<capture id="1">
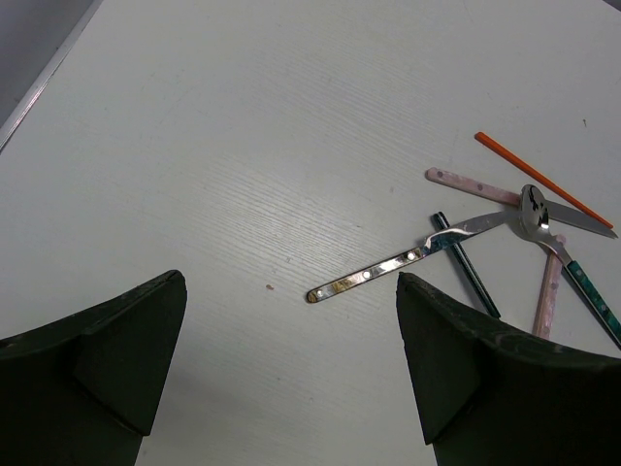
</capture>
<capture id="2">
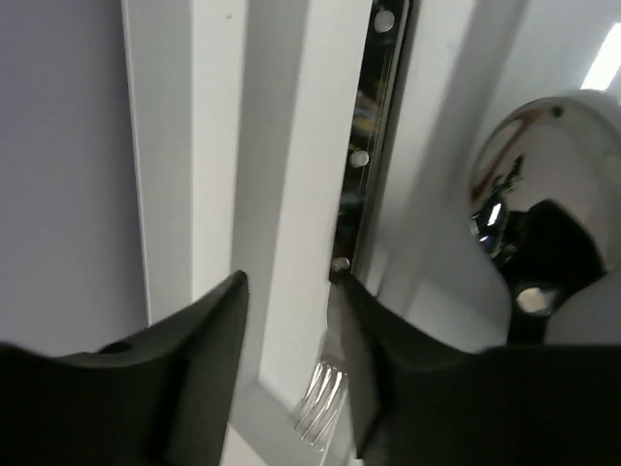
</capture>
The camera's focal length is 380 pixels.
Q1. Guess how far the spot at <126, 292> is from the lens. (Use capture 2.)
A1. 36.0 centimeters

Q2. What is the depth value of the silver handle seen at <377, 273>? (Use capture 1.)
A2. 35.7 centimeters

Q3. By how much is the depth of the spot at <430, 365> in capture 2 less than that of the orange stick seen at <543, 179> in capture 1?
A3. 34.6 centimeters

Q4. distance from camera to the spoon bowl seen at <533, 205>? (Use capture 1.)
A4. 37.8 centimeters

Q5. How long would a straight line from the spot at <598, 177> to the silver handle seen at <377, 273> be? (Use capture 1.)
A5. 29.2 centimeters

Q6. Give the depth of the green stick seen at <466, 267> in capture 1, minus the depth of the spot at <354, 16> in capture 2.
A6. 23.4 centimeters

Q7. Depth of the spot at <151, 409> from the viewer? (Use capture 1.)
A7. 11.8 centimeters

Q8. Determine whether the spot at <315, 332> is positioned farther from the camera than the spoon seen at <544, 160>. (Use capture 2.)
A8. yep

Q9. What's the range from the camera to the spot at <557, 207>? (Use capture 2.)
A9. 9.6 centimeters

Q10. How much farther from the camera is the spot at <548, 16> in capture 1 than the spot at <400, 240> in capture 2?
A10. 29.5 centimeters

